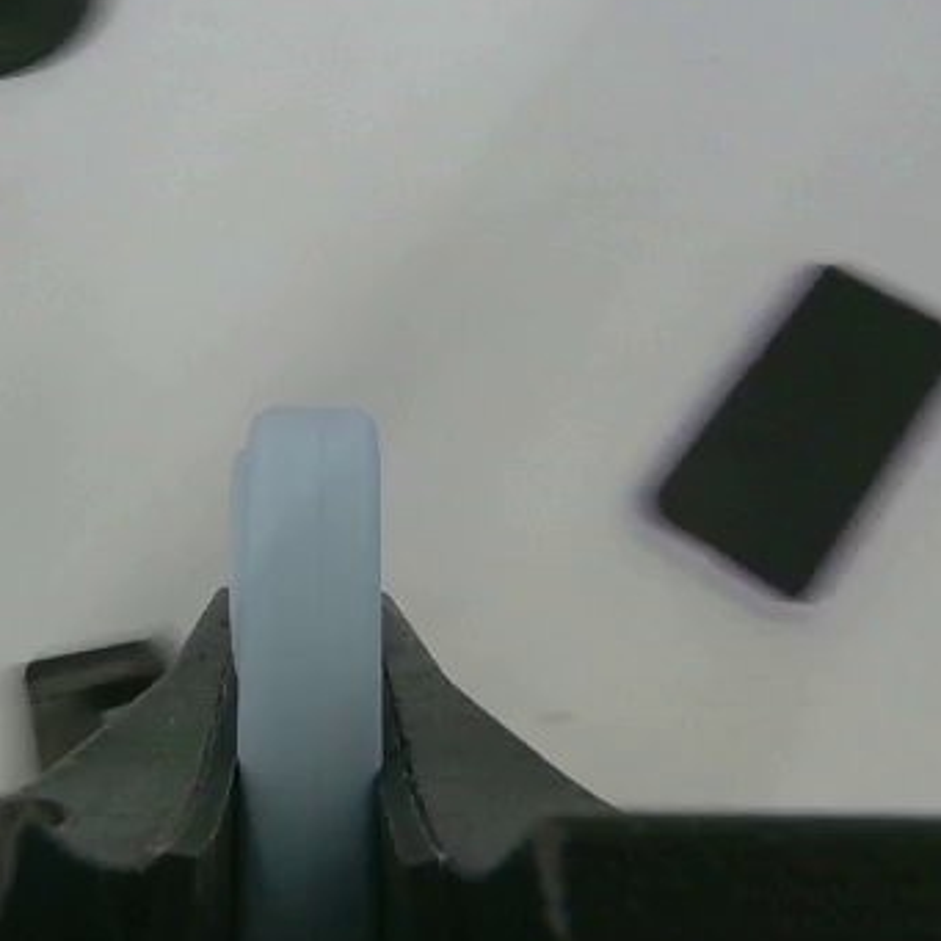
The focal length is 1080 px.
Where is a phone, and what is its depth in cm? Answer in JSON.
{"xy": [787, 456], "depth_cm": 39.9}
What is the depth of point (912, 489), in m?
0.398
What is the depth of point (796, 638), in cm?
37.7
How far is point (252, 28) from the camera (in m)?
0.529
